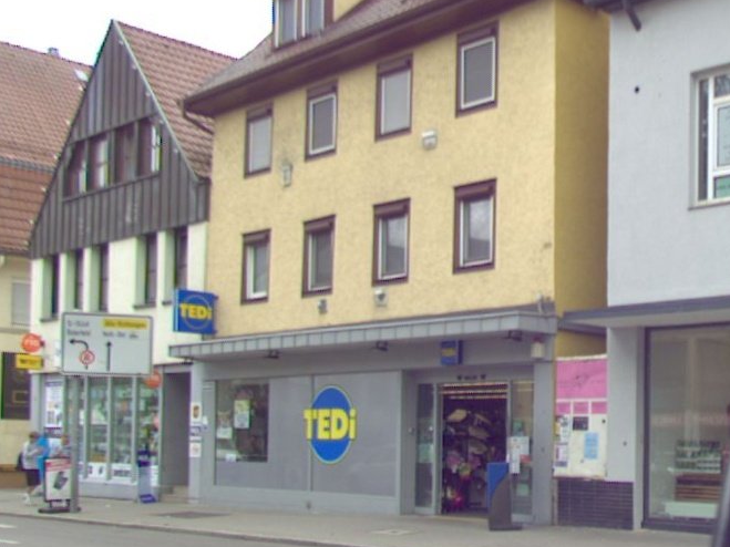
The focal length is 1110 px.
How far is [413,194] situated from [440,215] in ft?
2.97

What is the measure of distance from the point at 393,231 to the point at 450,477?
471 cm

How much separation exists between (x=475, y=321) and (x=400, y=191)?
413 centimetres

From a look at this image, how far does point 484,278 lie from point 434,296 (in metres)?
1.30

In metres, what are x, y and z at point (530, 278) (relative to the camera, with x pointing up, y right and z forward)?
(-0.05, 2.68, 18.07)

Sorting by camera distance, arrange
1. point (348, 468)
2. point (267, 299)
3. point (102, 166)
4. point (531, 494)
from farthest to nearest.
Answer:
point (102, 166)
point (267, 299)
point (348, 468)
point (531, 494)

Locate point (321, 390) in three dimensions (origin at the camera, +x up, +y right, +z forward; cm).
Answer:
(-221, -82, 2200)

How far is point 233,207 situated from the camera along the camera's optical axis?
2543cm

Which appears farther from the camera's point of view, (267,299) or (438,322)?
(267,299)

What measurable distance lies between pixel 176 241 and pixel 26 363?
22.2 ft

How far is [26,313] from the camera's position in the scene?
36740 millimetres

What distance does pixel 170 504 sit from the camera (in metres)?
26.3

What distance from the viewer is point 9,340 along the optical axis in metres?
36.2

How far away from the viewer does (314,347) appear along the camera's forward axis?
21.2m

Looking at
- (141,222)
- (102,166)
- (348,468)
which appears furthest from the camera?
(102,166)

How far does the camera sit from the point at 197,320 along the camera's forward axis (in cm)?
2512

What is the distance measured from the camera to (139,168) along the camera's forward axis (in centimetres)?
2869

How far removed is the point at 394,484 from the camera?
2010 centimetres

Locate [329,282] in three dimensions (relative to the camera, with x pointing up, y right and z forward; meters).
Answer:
(-0.19, -0.66, 22.55)

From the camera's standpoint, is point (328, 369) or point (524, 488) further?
point (328, 369)

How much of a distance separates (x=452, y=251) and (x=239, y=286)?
670cm

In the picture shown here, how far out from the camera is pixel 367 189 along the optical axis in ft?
71.3

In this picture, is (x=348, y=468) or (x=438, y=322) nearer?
(x=438, y=322)
